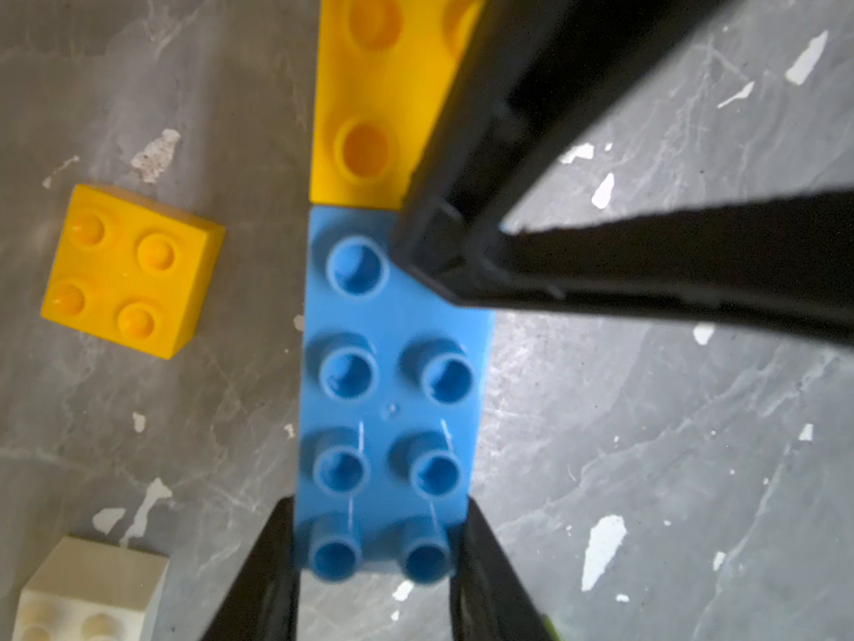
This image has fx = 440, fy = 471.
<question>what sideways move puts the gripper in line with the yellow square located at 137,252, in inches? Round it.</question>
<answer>left: 2</answer>
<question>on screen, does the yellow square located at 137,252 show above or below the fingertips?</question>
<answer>above</answer>
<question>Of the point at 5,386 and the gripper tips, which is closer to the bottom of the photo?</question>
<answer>the gripper tips</answer>
